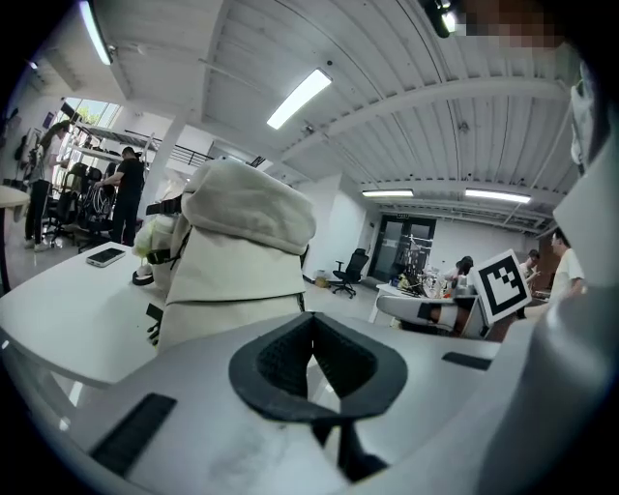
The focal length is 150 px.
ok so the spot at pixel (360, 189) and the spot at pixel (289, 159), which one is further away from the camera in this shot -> The spot at pixel (360, 189)
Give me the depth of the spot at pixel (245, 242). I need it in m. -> About 0.26 m
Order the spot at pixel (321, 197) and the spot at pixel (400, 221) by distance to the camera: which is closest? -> The spot at pixel (321, 197)
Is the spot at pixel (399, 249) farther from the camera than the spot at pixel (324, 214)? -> Yes
